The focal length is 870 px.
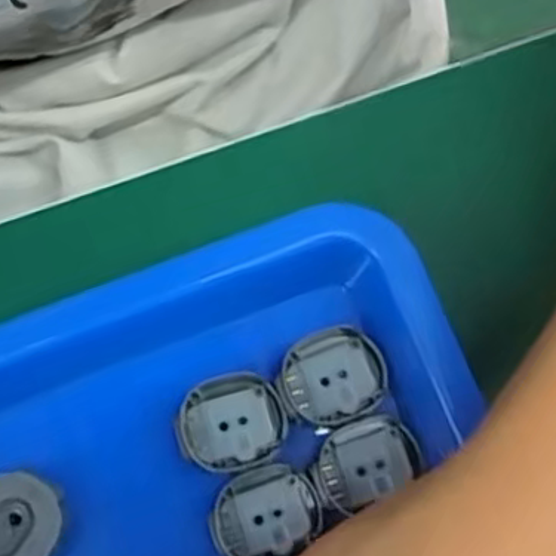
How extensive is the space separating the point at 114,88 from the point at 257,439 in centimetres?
17.3

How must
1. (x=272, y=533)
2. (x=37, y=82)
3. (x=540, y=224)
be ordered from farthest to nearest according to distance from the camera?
(x=37, y=82) > (x=540, y=224) > (x=272, y=533)

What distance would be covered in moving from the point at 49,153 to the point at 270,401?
0.598 ft

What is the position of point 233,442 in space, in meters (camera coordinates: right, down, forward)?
(-0.012, 0.044, 0.232)

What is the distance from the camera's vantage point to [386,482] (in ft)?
0.75

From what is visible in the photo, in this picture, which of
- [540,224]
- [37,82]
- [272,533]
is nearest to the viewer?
[272,533]

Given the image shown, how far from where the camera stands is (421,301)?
227 mm

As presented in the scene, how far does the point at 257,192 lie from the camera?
0.979 ft

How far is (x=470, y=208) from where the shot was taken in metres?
0.27

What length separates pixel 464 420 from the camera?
21.9 centimetres

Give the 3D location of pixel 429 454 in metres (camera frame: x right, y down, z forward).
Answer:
(0.040, 0.047, 0.229)

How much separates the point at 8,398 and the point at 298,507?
0.08 meters

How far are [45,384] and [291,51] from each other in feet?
0.62

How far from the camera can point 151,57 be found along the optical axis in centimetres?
34.4

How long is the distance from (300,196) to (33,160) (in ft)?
0.45

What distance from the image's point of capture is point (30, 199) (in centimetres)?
36.4

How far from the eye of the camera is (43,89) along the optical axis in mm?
345

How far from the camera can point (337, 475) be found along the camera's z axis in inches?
9.09

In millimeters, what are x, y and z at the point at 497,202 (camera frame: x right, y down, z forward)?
(67, -23, 268)

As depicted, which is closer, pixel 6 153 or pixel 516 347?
pixel 516 347

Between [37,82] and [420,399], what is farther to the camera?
[37,82]

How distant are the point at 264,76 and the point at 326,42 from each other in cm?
2.9

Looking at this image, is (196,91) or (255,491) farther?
(196,91)
